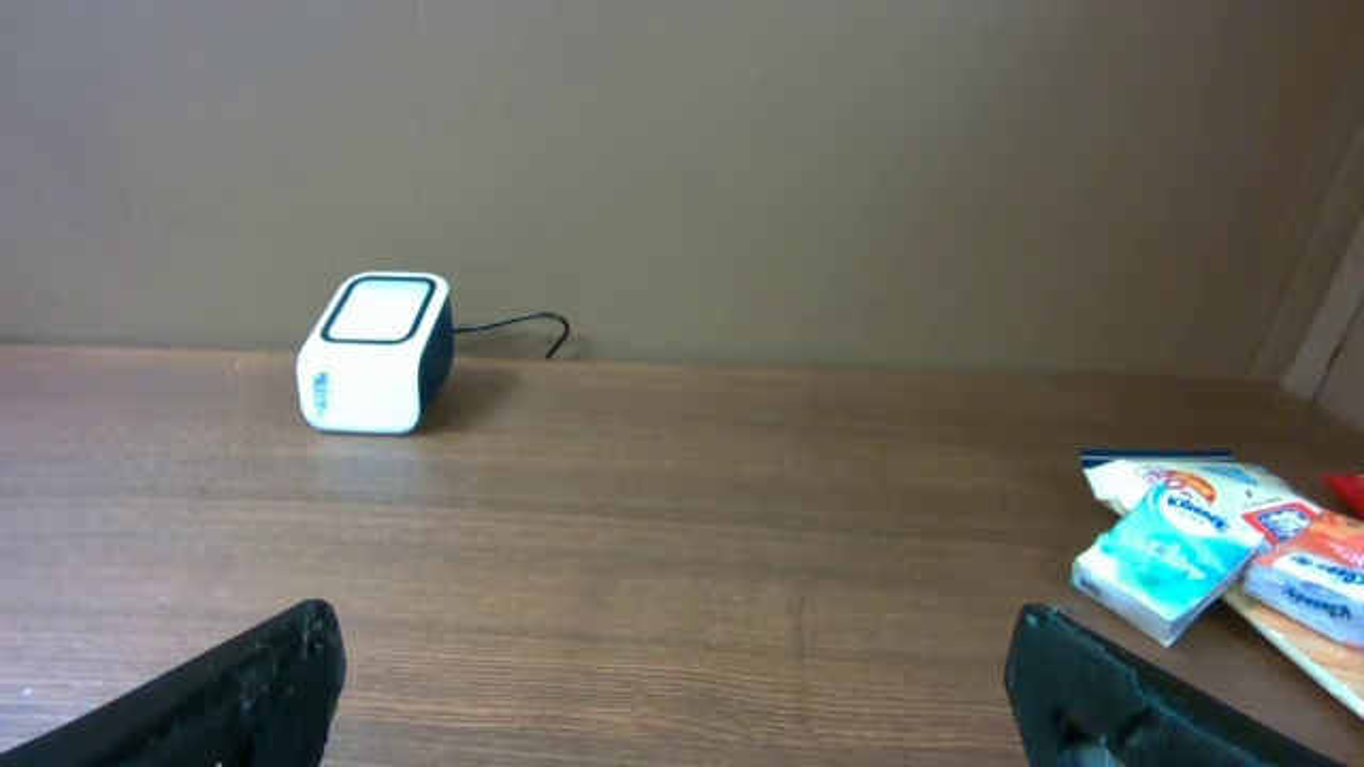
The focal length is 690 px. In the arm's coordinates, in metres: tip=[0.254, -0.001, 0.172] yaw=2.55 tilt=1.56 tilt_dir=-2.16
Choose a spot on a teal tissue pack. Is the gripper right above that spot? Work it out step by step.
Teal tissue pack: pixel (1166, 563)
Going straight down, the gripper lands: below the image
Offset right in the image ≈ 0.251 m
Offset up in the image ≈ 0.206 m
Image right, in the arm's axes = (cos(yaw), sin(yaw)) = (cos(2.55), sin(2.55)) = (-0.830, 0.558)
Image up, in the arm's axes = (-sin(yaw), cos(yaw)) = (-0.558, -0.830)
Move = offset right × image right + offset up × image up = 0.251 × (-0.830, 0.558) + 0.206 × (-0.558, -0.830) = (-0.323, -0.031) m
Target = tip + move = (0.254, -0.001) + (-0.323, -0.031) = (-0.069, -0.032) m
Distance to move = √((-0.323)² + (-0.031)²) = 0.324 m
Lined up (within 0.02 m)? 0.324 ≥ 0.02, so no
